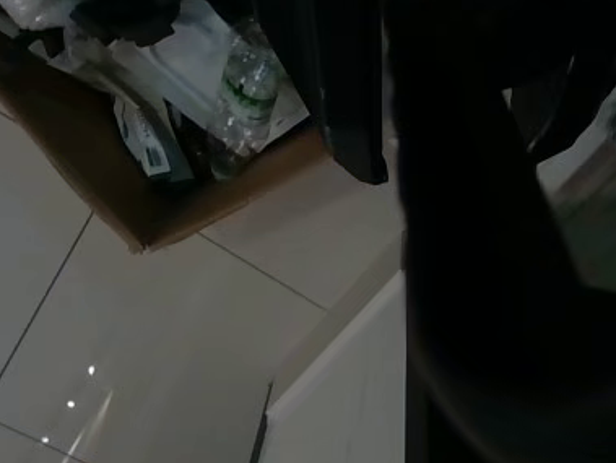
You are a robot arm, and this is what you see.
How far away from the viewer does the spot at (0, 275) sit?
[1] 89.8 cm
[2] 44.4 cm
[1] 89.8 cm

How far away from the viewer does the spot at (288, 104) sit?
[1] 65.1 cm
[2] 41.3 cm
[1] 65.1 cm

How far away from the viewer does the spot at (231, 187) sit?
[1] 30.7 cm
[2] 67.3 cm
[2] 67.3 cm

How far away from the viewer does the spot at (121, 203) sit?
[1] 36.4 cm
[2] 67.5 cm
[2] 67.5 cm

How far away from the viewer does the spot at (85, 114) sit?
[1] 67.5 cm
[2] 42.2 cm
[1] 67.5 cm

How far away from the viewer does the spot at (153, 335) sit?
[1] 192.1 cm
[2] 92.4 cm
[2] 92.4 cm

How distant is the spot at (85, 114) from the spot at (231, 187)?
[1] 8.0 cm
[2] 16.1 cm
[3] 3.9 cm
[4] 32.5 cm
[2] 16.1 cm

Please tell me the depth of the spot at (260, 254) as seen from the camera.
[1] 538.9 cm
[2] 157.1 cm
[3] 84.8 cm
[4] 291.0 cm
[3] 84.8 cm

